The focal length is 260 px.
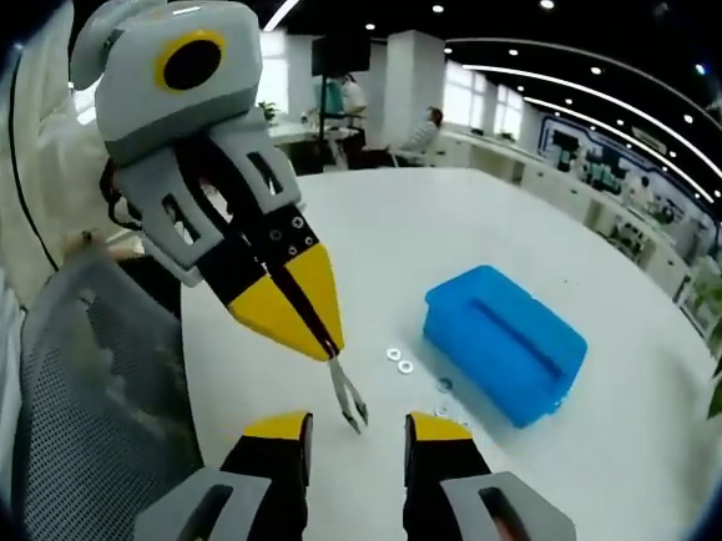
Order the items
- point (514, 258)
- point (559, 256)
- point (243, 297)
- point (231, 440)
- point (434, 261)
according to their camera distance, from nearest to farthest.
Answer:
point (243, 297)
point (231, 440)
point (434, 261)
point (514, 258)
point (559, 256)

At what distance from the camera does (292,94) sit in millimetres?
3624

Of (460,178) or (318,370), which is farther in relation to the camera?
(460,178)

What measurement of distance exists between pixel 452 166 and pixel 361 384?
348.2cm

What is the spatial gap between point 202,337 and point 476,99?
6157mm

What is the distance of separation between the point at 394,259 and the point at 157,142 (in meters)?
0.346

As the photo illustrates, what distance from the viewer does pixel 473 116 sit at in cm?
460.6

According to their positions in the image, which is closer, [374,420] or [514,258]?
[374,420]

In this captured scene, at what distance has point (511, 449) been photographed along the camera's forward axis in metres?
0.165

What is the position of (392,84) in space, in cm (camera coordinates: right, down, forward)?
(52.3, -308.9, 354.3)

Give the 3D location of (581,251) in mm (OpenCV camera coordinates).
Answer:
(582, -62, 514)

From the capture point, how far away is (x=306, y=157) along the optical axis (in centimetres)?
236.8

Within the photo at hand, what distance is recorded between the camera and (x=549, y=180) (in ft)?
6.507

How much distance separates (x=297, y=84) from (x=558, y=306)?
476.7 centimetres

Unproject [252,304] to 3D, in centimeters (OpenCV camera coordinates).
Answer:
(-4.2, 1.3, 9.5)

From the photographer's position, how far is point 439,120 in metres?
1.996

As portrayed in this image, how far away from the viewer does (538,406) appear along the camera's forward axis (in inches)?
6.33

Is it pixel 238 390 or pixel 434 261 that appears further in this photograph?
pixel 434 261

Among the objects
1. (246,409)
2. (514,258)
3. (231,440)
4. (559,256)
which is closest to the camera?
(231,440)

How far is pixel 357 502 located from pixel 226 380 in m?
0.159

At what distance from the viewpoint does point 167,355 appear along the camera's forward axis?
211 mm

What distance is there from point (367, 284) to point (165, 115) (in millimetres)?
297

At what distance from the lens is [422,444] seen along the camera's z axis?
0.247 ft
